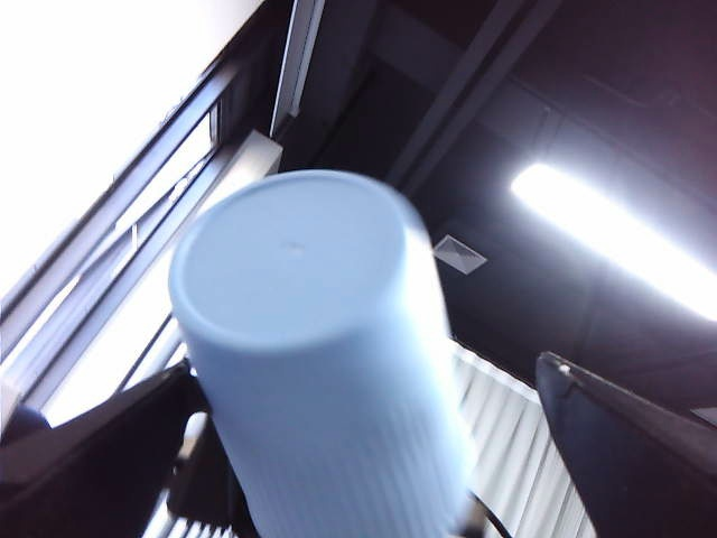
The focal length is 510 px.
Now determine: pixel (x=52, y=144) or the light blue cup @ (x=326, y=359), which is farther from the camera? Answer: Pixel (x=52, y=144).
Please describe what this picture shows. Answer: A light blue, cup-shaped object is seen close up between dark gripper fingers, in a tilted view of a room with a dark ceiling, a bright light fixture and windows on the left.
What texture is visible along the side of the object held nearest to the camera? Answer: Fine parallel ridges
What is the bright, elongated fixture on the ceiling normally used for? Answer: Lighting the room
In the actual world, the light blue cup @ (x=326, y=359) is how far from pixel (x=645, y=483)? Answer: 5.5 centimetres.
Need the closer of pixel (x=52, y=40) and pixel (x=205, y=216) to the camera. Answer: Pixel (x=205, y=216).
